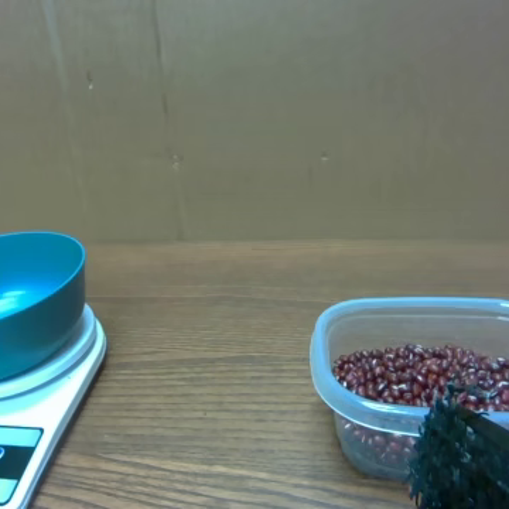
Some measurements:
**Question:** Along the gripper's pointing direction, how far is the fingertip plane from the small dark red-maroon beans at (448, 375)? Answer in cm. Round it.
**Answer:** About 16 cm.

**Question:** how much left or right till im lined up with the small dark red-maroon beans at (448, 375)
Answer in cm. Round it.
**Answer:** Around 16 cm to the right.

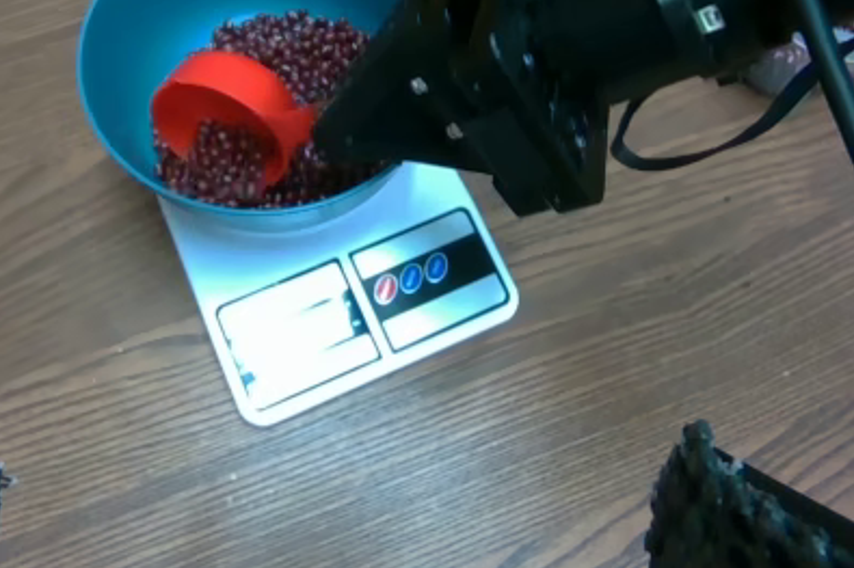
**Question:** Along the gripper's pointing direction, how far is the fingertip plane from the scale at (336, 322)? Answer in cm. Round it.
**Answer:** About 22 cm.

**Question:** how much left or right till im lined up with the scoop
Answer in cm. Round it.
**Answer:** Around 5 cm to the left.

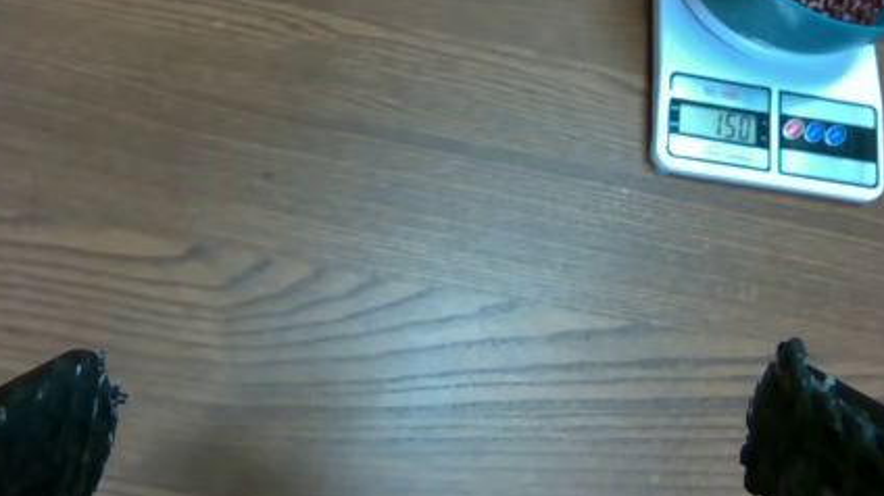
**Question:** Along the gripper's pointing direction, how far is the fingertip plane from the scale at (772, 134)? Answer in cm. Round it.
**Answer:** About 32 cm.

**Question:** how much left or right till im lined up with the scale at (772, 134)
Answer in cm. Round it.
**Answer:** Around 21 cm to the right.

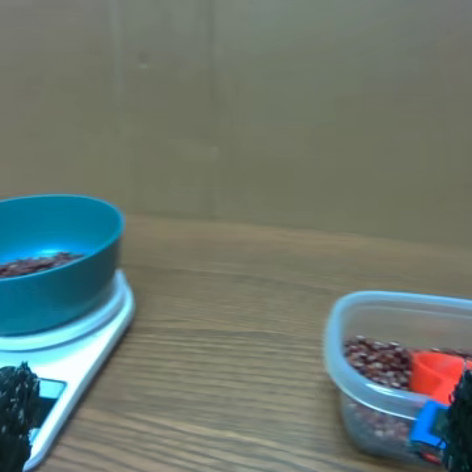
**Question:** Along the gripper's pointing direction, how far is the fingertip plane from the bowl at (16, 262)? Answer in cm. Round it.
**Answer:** About 30 cm.

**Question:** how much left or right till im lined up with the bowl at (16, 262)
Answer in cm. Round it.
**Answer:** Around 23 cm to the left.

